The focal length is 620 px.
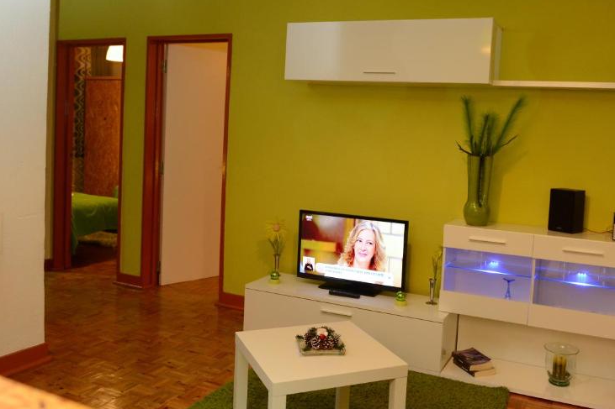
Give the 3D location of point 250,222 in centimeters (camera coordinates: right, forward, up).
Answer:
(-43, 479, -13)

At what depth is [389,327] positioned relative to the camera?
3761 millimetres

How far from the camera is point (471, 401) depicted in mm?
3332

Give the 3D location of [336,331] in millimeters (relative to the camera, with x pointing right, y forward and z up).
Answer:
(144, 3088, -625)

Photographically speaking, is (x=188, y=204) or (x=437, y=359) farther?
(x=188, y=204)

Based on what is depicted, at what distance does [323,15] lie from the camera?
434 centimetres

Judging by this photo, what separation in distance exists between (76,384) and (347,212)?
1999mm

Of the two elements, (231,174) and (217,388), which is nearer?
(217,388)

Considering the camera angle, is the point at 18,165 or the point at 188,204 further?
the point at 188,204

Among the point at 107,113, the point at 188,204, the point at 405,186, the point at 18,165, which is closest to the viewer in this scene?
the point at 18,165

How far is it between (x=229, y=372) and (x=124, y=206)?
89.7 inches

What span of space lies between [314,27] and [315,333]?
209cm

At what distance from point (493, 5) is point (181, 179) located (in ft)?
9.80

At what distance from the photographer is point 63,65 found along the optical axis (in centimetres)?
566

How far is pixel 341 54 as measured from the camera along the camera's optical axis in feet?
12.8

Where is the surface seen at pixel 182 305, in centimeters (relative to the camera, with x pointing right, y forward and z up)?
(-97, 494, -78)

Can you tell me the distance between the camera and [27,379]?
3498 millimetres

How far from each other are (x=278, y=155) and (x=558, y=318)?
2.25 m

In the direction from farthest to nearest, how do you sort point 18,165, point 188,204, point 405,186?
point 188,204
point 405,186
point 18,165

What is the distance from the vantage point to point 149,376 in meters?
3.60

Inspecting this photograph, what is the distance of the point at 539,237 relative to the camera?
3436mm

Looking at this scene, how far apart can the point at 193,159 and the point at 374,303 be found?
7.90 feet

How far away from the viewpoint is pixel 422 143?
13.4 ft
